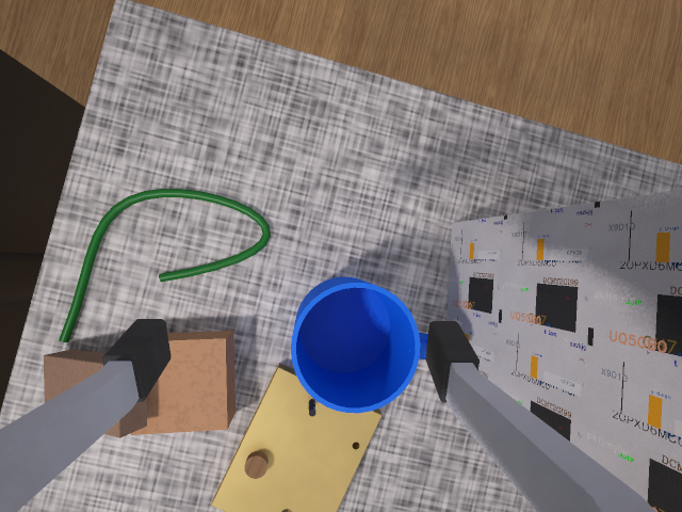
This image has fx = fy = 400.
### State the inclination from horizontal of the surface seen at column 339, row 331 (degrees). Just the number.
0

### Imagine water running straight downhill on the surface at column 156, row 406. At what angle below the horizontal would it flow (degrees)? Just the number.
0

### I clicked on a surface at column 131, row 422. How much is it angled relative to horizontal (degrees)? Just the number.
60

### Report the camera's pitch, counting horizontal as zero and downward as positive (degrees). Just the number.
85

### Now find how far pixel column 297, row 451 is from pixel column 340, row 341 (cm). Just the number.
8

